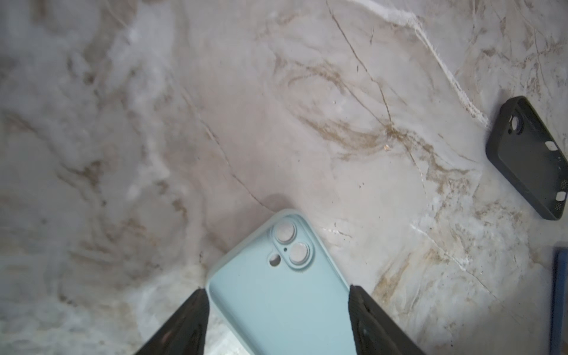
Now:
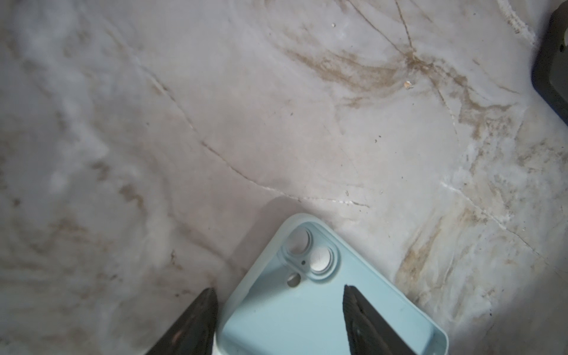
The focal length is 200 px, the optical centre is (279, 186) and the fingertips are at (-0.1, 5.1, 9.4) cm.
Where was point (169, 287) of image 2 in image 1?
[194, 280]
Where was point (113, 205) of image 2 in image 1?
[166, 212]
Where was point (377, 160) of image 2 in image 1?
[360, 201]
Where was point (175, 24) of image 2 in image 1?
[226, 95]
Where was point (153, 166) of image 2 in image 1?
[197, 188]
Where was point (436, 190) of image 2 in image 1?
[406, 231]
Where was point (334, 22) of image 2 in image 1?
[335, 100]
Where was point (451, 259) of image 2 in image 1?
[417, 290]
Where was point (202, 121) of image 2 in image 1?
[235, 160]
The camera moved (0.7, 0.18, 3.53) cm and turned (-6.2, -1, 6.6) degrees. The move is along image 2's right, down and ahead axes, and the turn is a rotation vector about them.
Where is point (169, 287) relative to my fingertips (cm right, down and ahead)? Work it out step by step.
Same point in image 1: (194, 280)
Lens distortion: small
Without the rotation = (194, 280) rotated by (6.2, 1, -6.6) degrees = (211, 263)
Parallax in x = 211 - 169 = 42 px
Pixels from centre = 211 - 279 = -68 px
Depth = (focal length * move right - pixels from centre * move ahead) / parallax = (200 * 0.7 - (-68) * 3.53) / 42 = (140 - (-240.04)) / 42 = 380.04 / 42 = 9.0 cm
Right of the camera ~ -5.0 cm
Down from the camera ~ 4.3 cm
Offset = (right, down, depth) - fingertips = (-5.0, 4.3, 9.0) - (-0.1, 5.1, 9.4) = (-4.9, -0.8, -0.4) cm
Would closing now pinch that exact spot? maybe
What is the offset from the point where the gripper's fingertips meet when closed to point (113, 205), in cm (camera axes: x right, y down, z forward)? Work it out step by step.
Same point in image 1: (166, 212)
Lens distortion: small
Without the rotation = (166, 212) rotated by (6.2, 1, -6.6) degrees = (174, 202)
Parallax in x = 174 - 113 = 61 px
Pixels from centre = 174 - 279 = -105 px
Depth = (focal length * move right - pixels from centre * move ahead) / parallax = (200 * 0.7 - (-105) * 3.53) / 61 = (140 - (-370.65)) / 61 = 510.65 / 61 = 8.4 cm
Right of the camera = (x - centre x) * depth / focal length = (113 - 279) * 8.4 / 200 = -7.0 cm
Down from the camera = (y - centre y) * depth / focal length = (205 - 186) * 8.4 / 200 = 0.8 cm
Offset = (right, down, depth) - fingertips = (-7.0, 0.8, 8.4) - (-0.1, 5.1, 9.4) = (-6.9, -4.3, -1.0) cm
Would closing now pinch that exact spot? no
